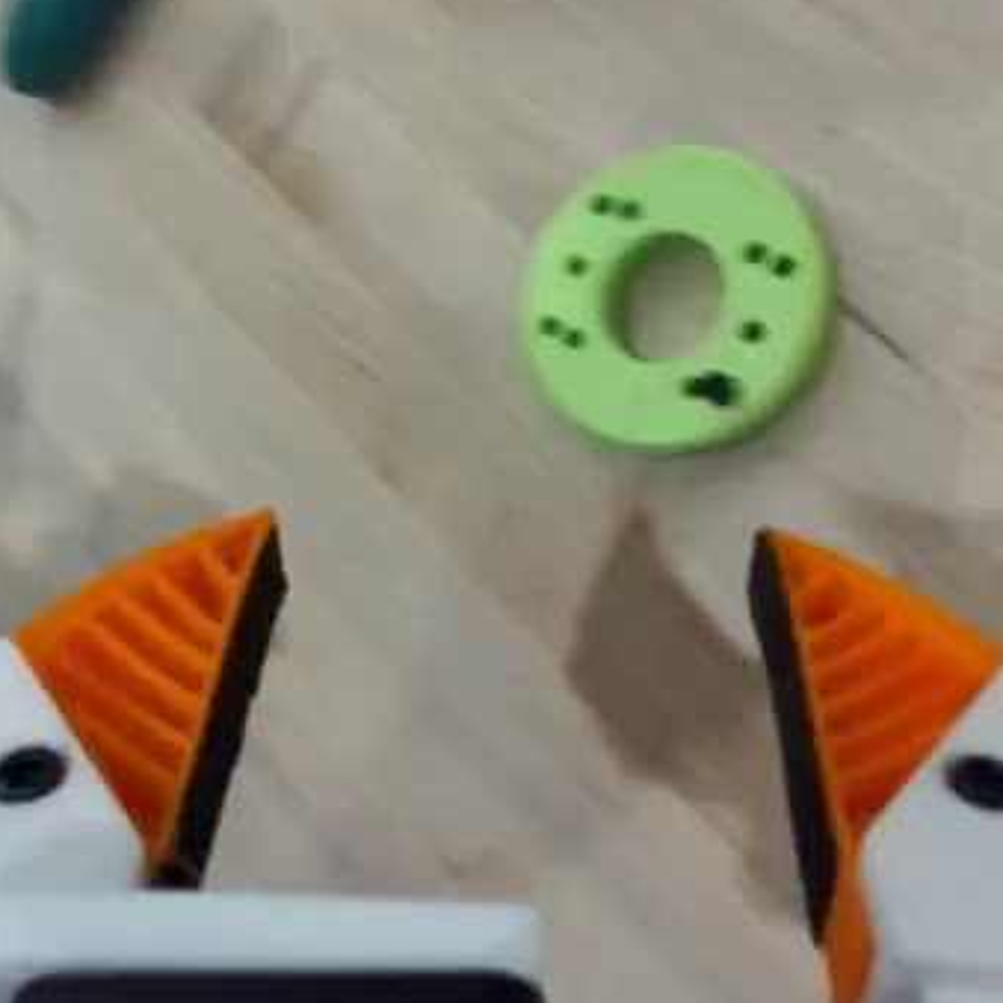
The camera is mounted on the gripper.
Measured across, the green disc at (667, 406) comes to 8.8 centimeters.
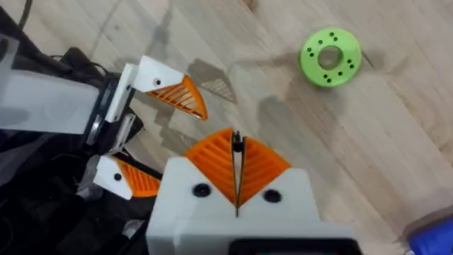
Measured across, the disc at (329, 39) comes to 8.9 centimeters.
